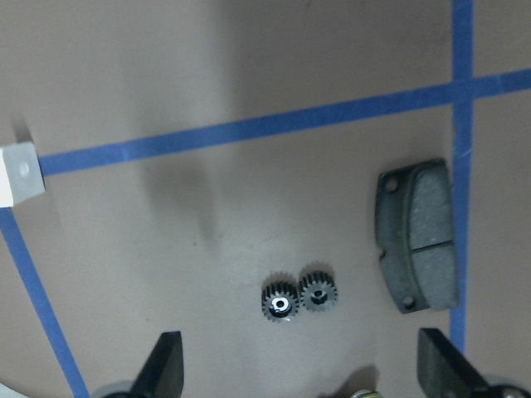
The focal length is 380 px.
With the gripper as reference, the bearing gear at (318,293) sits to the right.
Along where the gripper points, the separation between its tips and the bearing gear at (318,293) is 6.3 cm.
